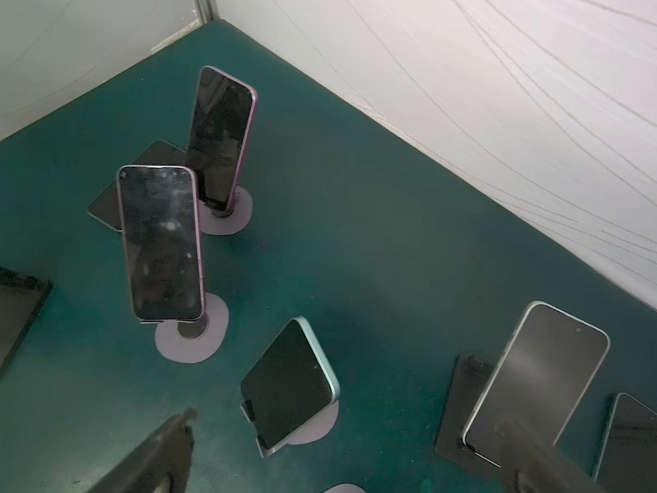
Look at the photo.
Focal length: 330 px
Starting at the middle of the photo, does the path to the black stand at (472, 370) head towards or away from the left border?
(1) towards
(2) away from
2
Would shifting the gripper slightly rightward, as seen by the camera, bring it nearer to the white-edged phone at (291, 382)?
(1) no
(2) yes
1
